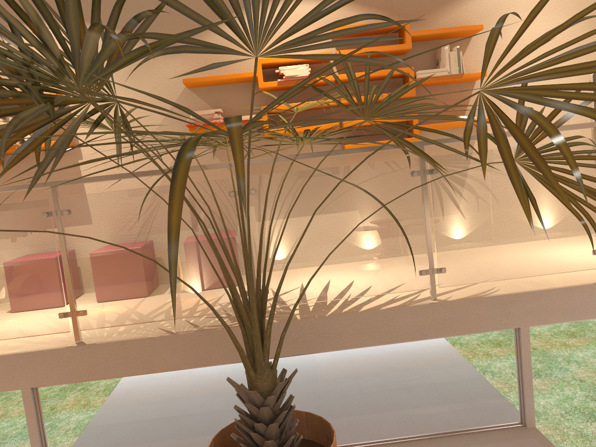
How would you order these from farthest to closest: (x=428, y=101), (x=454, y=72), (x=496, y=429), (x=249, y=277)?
(x=428, y=101) → (x=454, y=72) → (x=496, y=429) → (x=249, y=277)

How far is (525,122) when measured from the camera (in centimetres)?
235

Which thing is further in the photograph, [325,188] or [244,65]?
[244,65]

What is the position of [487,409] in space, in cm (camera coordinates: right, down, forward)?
(110, 108, 299)

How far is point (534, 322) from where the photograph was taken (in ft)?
9.55

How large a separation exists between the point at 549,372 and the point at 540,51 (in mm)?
2633

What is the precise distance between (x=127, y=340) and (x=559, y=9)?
13.5ft

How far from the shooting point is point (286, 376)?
2914mm

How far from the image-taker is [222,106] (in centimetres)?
414

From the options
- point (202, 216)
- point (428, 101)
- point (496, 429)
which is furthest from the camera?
point (428, 101)

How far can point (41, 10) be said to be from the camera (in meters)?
1.65

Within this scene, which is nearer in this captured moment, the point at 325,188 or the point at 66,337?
the point at 325,188

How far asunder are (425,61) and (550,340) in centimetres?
236

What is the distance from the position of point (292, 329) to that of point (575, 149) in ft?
6.09

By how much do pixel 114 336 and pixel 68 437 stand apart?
619 millimetres

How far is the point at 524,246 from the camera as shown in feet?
9.51

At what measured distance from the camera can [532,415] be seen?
297cm

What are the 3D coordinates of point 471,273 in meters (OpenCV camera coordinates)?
(0.98, 0.28, 2.90)

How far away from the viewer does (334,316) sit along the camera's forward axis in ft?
9.36

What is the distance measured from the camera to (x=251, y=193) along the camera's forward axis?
279 centimetres

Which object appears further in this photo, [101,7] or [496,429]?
[101,7]

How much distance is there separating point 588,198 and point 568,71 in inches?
69.3

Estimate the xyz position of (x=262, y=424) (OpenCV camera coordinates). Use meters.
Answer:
(-0.15, 0.83, 2.12)
